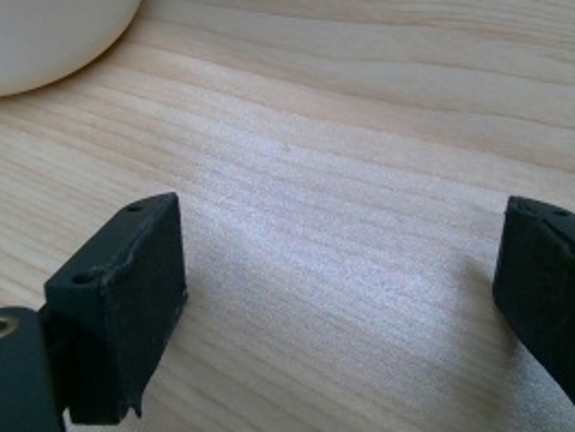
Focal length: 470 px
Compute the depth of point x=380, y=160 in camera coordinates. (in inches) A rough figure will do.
Around 5 in.
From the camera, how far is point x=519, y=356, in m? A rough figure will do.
Looks like 0.10 m.
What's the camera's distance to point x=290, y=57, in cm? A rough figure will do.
Approximately 14 cm.
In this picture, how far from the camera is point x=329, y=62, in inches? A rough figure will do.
Estimated at 5 in.
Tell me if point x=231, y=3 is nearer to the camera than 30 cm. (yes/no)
Yes
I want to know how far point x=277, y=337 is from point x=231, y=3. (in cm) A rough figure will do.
About 11 cm.
